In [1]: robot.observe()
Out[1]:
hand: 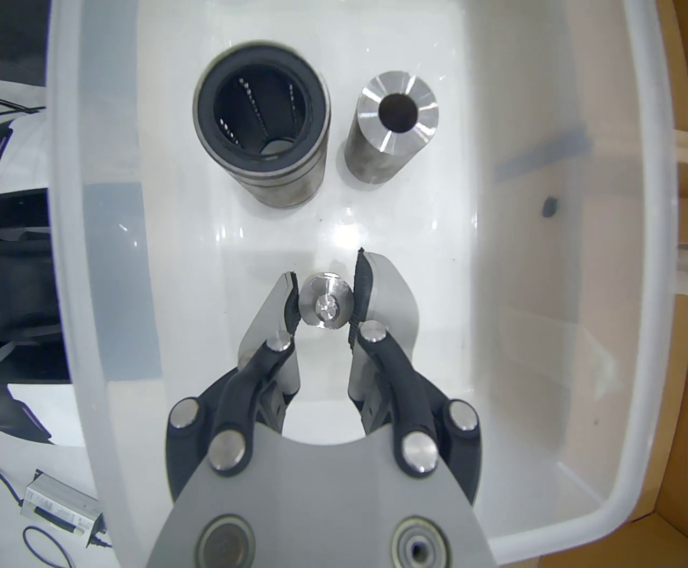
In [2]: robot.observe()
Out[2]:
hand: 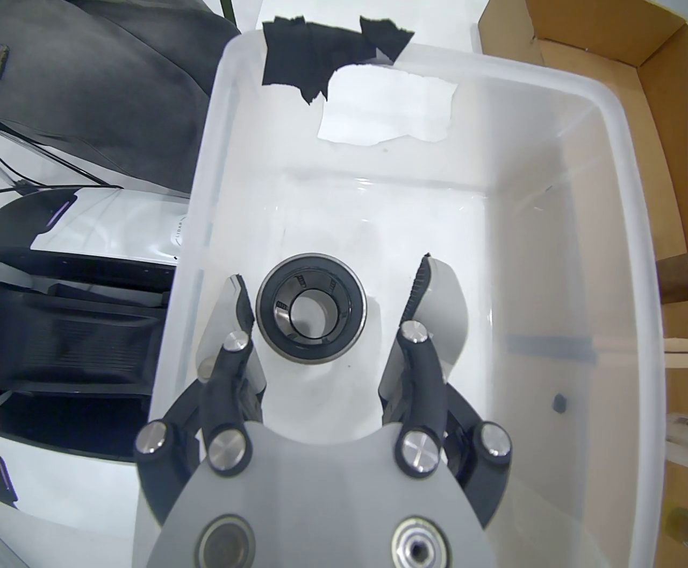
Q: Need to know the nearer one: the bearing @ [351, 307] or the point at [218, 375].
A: point at [218, 375]
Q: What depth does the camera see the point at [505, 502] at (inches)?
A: 6.0
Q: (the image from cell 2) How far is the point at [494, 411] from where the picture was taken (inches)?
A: 6.9
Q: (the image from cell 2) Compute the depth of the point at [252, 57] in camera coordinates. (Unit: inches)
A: 4.6
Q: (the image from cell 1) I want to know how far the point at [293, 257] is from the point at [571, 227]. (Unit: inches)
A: 5.8
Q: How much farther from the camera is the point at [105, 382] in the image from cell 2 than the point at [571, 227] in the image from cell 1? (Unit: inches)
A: 13.4
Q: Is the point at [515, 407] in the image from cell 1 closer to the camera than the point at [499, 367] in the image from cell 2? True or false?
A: True.
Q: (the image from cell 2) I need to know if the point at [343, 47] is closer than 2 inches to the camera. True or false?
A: False.
